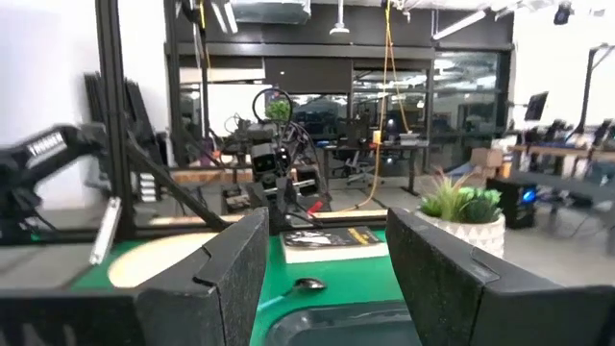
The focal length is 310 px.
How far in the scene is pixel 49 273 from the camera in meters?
0.58

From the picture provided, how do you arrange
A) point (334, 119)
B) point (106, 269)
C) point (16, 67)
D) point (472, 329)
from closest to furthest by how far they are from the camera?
point (472, 329) → point (106, 269) → point (16, 67) → point (334, 119)

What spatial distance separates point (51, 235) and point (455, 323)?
928 millimetres

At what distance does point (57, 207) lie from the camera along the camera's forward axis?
11.750 ft

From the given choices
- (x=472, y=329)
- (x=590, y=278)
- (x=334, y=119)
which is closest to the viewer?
(x=472, y=329)

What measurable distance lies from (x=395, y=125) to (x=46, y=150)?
481.9 cm

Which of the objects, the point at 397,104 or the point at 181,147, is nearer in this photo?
the point at 181,147

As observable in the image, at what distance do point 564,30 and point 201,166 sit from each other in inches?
209.49

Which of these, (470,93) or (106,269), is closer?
(106,269)

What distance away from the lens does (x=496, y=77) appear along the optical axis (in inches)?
199.44

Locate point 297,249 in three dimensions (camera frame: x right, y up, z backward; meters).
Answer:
(-0.015, -0.153, -0.624)

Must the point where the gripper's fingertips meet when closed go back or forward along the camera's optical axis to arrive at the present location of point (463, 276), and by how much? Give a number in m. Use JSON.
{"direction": "back", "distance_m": 0.045}

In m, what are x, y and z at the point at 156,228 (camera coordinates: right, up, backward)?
(-0.377, -0.142, -0.792)

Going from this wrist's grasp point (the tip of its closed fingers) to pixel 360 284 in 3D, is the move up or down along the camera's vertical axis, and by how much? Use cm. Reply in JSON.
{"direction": "down", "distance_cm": 16.9}

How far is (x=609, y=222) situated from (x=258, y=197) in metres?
3.42

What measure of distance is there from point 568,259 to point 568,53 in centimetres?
327.6

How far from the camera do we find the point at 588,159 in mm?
2705

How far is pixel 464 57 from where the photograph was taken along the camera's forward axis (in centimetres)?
500.8

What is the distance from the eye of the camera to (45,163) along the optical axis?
0.76 metres

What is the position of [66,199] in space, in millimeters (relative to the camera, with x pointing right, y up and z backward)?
(-2747, -316, -3585)

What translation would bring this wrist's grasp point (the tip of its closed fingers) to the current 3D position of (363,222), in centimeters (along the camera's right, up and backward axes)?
(14.3, -11.4, -71.8)

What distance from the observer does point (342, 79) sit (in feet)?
16.18

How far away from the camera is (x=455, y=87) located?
505.9cm

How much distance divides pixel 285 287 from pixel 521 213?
3.55 m

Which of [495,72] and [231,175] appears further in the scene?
[495,72]

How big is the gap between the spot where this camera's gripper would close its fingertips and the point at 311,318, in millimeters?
356

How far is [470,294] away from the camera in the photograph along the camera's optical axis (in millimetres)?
62
